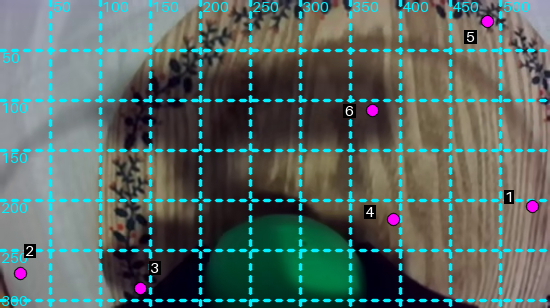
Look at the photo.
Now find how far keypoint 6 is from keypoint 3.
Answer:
6 inches
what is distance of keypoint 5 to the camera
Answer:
6 inches
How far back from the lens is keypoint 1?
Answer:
6 inches
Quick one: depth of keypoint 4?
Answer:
6 inches
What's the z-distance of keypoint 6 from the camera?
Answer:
6 inches
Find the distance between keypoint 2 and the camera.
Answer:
7 inches
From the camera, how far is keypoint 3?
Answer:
6 inches
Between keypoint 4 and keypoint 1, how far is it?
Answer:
4 inches
